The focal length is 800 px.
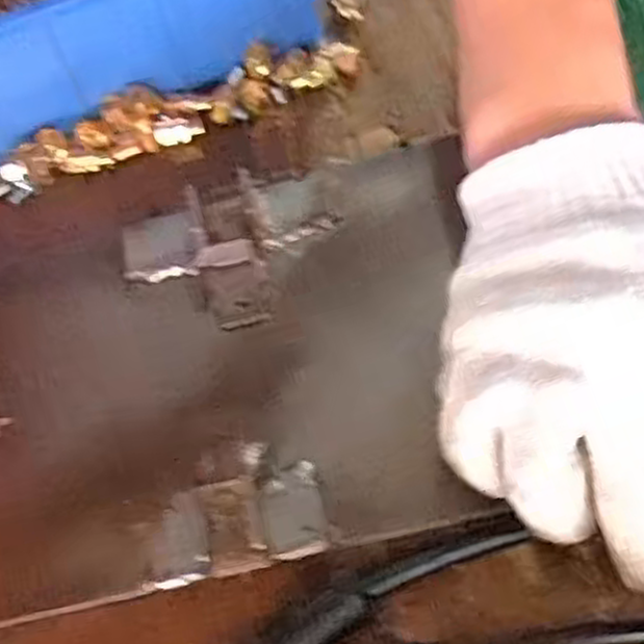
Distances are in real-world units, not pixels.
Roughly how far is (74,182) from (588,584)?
0.311m

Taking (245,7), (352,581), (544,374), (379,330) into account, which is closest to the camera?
(544,374)

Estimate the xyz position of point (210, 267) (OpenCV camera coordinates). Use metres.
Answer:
(-0.051, -0.024, 0.362)

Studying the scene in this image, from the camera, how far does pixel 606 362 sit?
0.249 metres

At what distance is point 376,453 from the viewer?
0.303 meters

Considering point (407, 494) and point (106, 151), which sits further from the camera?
point (106, 151)

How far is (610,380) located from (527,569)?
83 millimetres

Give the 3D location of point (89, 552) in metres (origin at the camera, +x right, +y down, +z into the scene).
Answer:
(-0.087, 0.087, 0.297)

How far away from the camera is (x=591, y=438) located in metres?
0.249

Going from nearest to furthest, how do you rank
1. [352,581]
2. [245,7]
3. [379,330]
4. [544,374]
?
[544,374]
[352,581]
[379,330]
[245,7]

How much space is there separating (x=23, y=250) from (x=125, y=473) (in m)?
0.146

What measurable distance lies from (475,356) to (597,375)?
4.0 cm

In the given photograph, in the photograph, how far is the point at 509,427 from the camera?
0.844 ft

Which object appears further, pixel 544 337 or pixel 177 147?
pixel 177 147

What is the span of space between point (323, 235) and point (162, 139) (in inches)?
4.68

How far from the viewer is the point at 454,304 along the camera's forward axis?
0.957 feet

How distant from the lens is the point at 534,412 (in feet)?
0.832

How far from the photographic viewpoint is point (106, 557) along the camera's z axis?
0.967 feet

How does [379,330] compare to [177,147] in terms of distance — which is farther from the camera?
[177,147]

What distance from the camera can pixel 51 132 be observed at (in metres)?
0.420

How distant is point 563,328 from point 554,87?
0.339 feet

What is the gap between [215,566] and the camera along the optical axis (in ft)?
0.944

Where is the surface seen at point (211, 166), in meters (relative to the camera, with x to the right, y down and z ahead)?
(-0.058, -0.081, 0.419)
